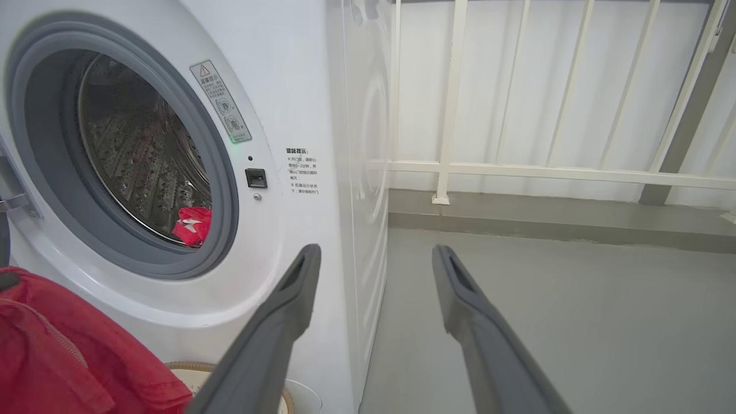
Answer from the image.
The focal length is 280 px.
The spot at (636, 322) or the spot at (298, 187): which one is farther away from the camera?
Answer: spot at (636, 322)
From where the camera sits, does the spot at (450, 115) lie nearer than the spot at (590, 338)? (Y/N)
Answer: N
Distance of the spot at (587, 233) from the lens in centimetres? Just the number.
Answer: 103.1
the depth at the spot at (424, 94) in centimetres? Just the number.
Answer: 110.3
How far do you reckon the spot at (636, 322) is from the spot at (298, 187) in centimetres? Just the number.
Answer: 92.4
